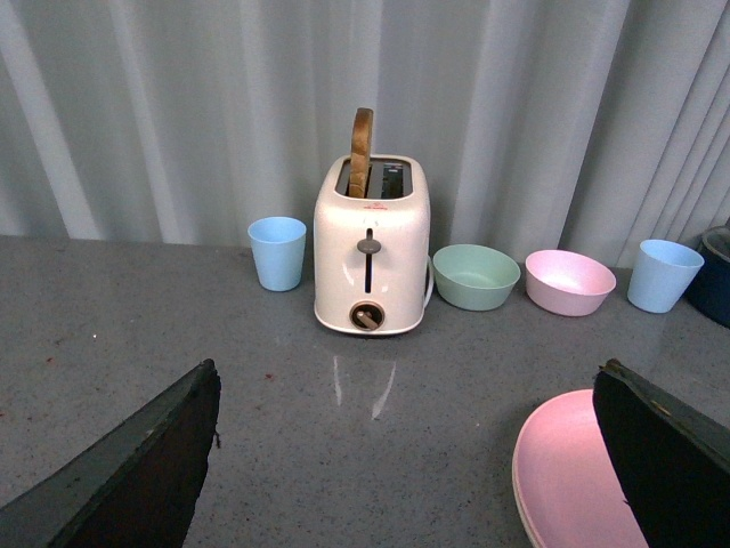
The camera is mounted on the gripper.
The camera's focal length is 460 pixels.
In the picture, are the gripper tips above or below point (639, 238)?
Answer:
In the picture, the gripper tips are below point (639, 238).
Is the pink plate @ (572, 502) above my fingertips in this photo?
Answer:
No.
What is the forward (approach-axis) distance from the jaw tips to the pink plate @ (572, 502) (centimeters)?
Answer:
It's 15.5 centimeters.
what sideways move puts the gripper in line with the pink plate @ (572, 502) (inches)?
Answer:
My estimate is 6.4 inches to the right.
